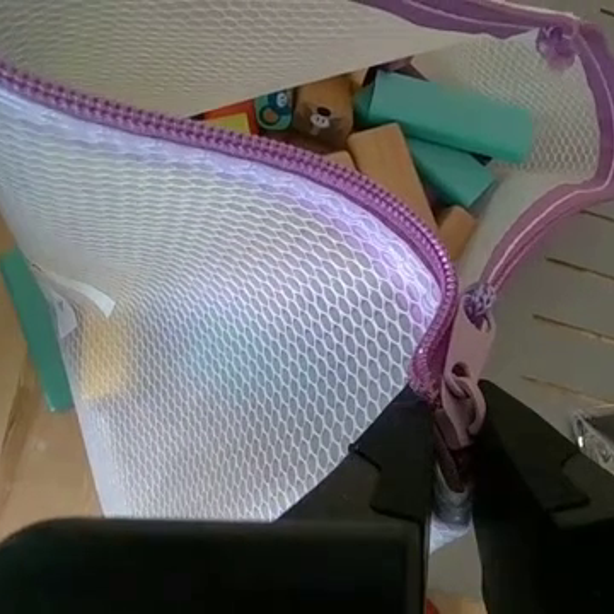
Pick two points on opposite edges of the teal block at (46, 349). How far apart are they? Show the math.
Physical size ≈ 7.8 cm
Edge pixels: (12, 251), (67, 409)
Size in pixels = √((67 − 12)² + (409 − 251)²) = 167 px
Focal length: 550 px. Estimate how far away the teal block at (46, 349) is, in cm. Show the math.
Distance = focal length × physical size / size in pixels = 550 × 7.8 / 167 = 25.7 cm
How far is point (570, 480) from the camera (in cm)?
6.6
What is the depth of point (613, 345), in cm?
29.4
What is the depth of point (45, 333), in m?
0.25
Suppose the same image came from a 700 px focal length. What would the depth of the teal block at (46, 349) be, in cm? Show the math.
Distance = focal length × physical size / size in pixels = 700 × 7.8 / 167 = 32.7 cm
